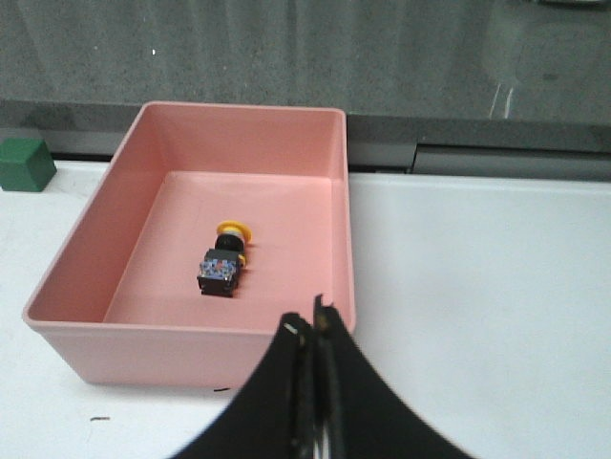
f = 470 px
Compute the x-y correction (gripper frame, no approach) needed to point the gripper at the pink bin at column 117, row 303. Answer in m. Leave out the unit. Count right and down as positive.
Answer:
-0.188, 0.172
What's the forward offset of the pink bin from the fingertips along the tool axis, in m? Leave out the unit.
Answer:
0.308
